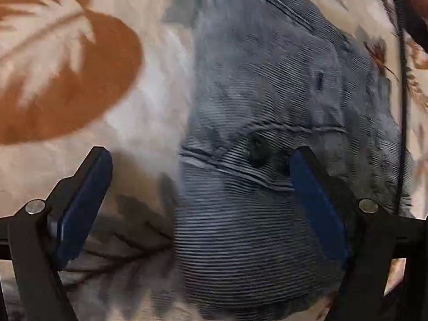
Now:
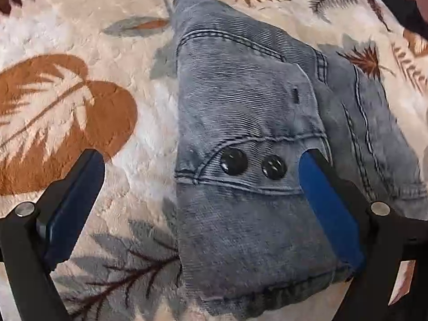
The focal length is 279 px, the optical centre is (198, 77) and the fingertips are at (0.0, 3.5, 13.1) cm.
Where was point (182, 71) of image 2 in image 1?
[206, 25]
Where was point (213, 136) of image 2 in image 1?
[239, 115]
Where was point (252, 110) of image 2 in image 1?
[277, 90]
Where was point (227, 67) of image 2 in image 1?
[259, 31]
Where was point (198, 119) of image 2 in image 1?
[223, 88]
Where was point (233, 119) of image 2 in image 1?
[261, 98]
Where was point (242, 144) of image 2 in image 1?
[267, 132]
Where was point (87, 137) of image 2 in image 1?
[79, 81]
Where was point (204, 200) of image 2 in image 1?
[220, 192]
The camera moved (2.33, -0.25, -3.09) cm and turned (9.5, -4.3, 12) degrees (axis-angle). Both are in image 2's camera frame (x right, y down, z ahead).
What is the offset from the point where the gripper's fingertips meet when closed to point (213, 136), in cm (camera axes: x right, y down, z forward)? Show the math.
Same point in image 1: (239, 115)
Lens distortion: small
Without the rotation = (239, 115) rotated by (-9.5, 4.3, -12) degrees = (275, 152)
Disparity in x = 275 - 213 = 62 px
Pixels from centre = 275 - 198 = 77 px
Depth = (focal length · move right - pixels from centre · move ahead) / disparity = (279 · 2.33 - 77 · (-3.09)) / 62 = (650.07 - (-237.93)) / 62 = 888 / 62 = 14.3 cm
Right of the camera = (x - centre x) · depth / focal length = (213 - 198) · 14.3 / 279 = 0.8 cm
Down from the camera = (y - centre y) · depth / focal length = (136 - 77) · 14.3 / 279 = 3.0 cm
From the fingertips = (right, down, depth) - fingertips = (0.8, 3.0, 14.3) - (0.0, 3.5, 13.1) = (0.8, -0.5, 1.2) cm
Between the fingers? maybe
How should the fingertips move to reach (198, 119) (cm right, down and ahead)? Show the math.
Same point in image 1: (223, 88)
Lens distortion: small
Without the rotation = (223, 88) rotated by (-9.5, 4.3, -12) degrees = (252, 127)
Disparity in x = 252 - 198 = 54 px
Pixels from centre = 252 - 198 = 54 px
Depth = (focal length · move right - pixels from centre · move ahead) / disparity = (279 · 2.33 - 54 · (-3.09)) / 54 = (650.07 - (-166.86)) / 54 = 816.93 / 54 = 15.1 cm
Right of the camera = (x - centre x) · depth / focal length = (198 - 198) · 15.1 / 279 = 0.0 cm
Down from the camera = (y - centre y) · depth / focal length = (119 - 77) · 15.1 / 279 = 2.3 cm
From the fingertips = (right, down, depth) - fingertips = (0.0, 2.3, 15.1) - (0.0, 3.5, 13.1) = (0.0, -1.2, 2.0) cm
Between the fingers? no
